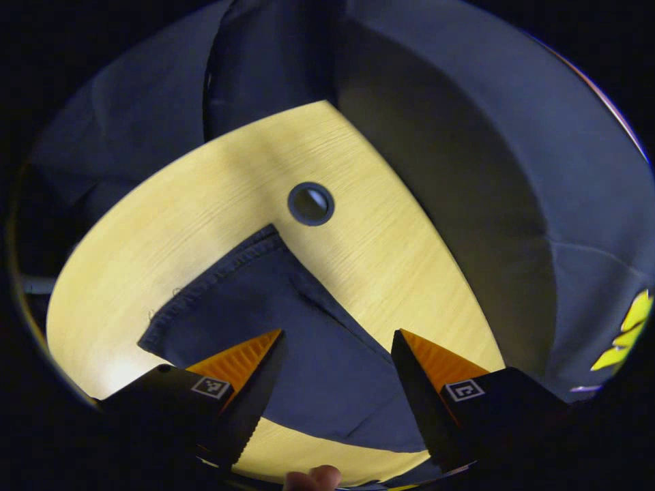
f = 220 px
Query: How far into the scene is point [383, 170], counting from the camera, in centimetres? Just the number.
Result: 28.1
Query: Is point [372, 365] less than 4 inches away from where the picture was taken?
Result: nope
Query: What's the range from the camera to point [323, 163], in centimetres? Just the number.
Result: 25.0
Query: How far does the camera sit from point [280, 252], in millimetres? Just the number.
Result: 211
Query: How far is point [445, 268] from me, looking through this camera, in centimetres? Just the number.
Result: 30.0
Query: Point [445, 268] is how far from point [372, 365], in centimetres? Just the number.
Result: 19.6
